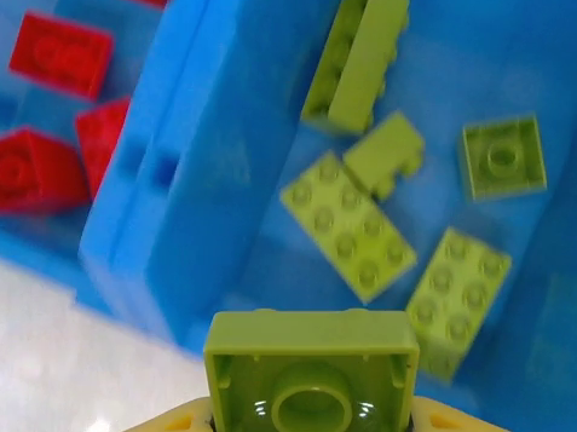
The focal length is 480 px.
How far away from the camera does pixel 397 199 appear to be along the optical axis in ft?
0.771

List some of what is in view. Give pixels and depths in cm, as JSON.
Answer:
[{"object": "lime green brick", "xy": [312, 420], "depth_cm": 7.4}, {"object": "blue bin", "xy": [184, 196], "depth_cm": 14.9}]

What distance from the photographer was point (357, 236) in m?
0.216

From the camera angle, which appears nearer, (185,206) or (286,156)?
(185,206)

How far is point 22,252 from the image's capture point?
206 millimetres

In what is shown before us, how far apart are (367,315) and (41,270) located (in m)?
0.176

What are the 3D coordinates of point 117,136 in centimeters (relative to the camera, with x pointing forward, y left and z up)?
(23.9, 8.4, 3.9)

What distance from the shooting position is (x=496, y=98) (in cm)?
23.1

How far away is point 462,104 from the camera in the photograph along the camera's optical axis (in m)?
0.234

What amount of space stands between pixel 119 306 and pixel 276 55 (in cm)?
11.0

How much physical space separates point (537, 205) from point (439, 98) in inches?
2.74

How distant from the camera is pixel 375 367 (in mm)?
71

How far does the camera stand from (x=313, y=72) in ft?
0.765

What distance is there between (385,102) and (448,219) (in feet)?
0.217

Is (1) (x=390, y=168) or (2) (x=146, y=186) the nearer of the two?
(2) (x=146, y=186)

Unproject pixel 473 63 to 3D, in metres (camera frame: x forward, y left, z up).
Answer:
(0.234, -0.091, 0.075)

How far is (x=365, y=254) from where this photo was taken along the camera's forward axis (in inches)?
8.46

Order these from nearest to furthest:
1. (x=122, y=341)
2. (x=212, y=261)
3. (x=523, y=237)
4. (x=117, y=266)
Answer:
1. (x=117, y=266)
2. (x=212, y=261)
3. (x=523, y=237)
4. (x=122, y=341)
